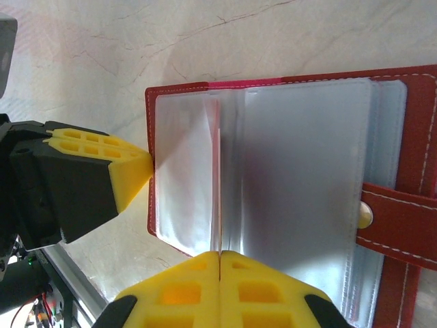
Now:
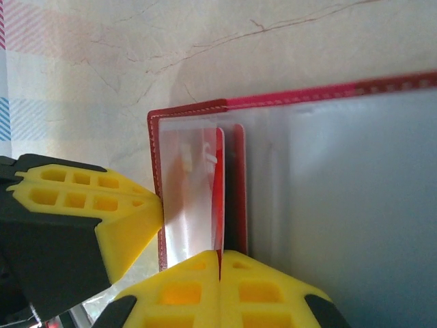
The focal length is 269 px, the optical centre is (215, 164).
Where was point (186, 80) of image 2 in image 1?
[173, 60]
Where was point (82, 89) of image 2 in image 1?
[83, 77]
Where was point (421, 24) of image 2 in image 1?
[306, 17]
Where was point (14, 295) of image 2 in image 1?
[49, 220]
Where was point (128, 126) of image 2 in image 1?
[126, 102]
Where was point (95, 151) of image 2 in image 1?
[95, 128]
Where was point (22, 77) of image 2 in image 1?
[15, 73]
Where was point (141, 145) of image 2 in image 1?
[137, 115]
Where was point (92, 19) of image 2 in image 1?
[92, 18]
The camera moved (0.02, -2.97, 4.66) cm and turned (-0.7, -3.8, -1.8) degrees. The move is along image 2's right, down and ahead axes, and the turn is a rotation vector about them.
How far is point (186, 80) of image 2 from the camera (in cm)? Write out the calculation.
Same point in image 1: (173, 60)
Lens distortion: small
With the camera's turn undone = (173, 60) rotated by (0.7, 3.8, 1.8) degrees = (194, 56)
Parallax in y = 56 - 80 = -24 px
Pixels from centre = 56 - 164 = -108 px
Depth = (focal length * move down - pixels from centre * move ahead) / parallax = (269 * (-2.97) - (-108) * 4.66) / (-24) = (-798.93 - (-503.28)) / (-24) = -295.65 / (-24) = 12.3 cm
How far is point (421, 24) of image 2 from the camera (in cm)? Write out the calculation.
Same point in image 1: (306, 17)
Lens distortion: small
With the camera's turn undone = (306, 17) rotated by (0.7, 3.8, 1.8) degrees = (332, 12)
Parallax in x = 332 - 421 = -89 px
Pixels from centre = 332 - 215 = 117 px
Depth = (focal length * move right - pixels from centre * move ahead) / parallax = (269 * 0.02 - 117 * 4.66) / (-89) = (5.38 - 545.22) / (-89) = -539.84 / (-89) = 6.1 cm
